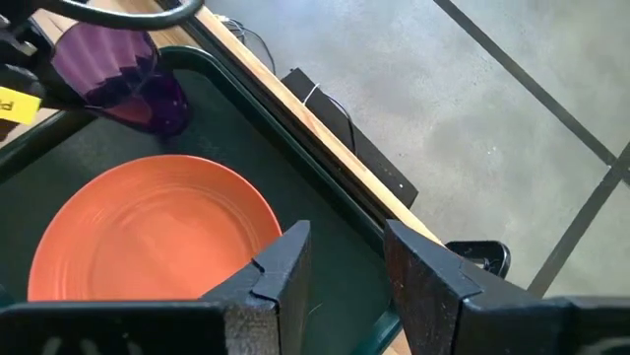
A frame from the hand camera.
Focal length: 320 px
Input: Which vertical direction in the frame gets the orange-red plate at (169, 222) over to the tray at (234, 134)?
Output: Up.
Input: As seen in the frame, on which horizontal side of the orange-red plate at (169, 222) are the fingertips?
Output: Right.
Input: If the goal is clearance from the tray at (234, 134), is the correct sideways move for the gripper right or left?
Output: Right.
